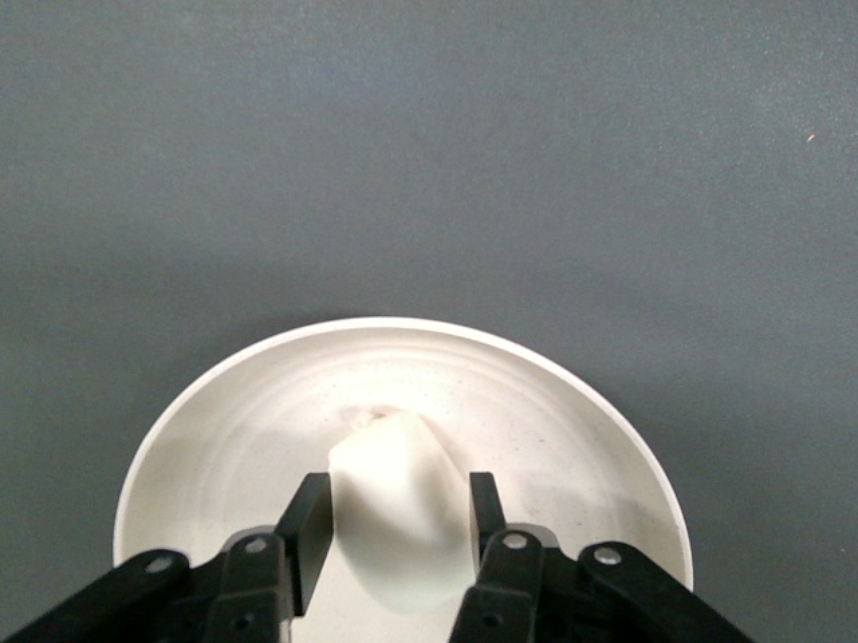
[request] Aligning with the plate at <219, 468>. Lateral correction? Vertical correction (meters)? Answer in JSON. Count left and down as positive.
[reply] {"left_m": 0.067, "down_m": -0.009}
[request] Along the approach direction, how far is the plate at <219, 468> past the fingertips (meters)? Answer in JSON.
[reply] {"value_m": 0.024}
